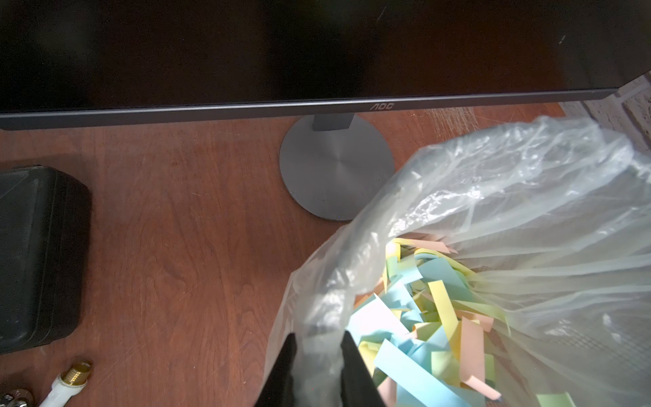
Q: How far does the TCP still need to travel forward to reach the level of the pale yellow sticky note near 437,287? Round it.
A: About 3 inches.
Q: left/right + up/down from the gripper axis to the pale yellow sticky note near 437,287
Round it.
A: The gripper should go 4 inches right and 2 inches down.
